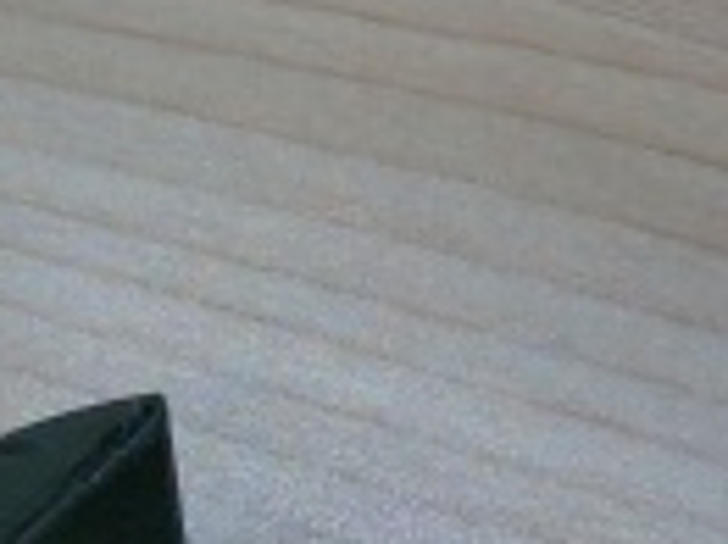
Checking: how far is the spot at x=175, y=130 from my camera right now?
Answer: approximately 12.9cm
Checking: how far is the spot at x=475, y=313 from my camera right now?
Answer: approximately 11.1cm
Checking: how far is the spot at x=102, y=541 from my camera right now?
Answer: approximately 7.6cm
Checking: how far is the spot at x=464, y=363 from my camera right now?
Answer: approximately 10.9cm
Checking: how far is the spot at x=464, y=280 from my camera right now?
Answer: approximately 11.3cm
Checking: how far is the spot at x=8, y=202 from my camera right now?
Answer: approximately 12.9cm
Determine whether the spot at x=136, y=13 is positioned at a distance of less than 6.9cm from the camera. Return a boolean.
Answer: false
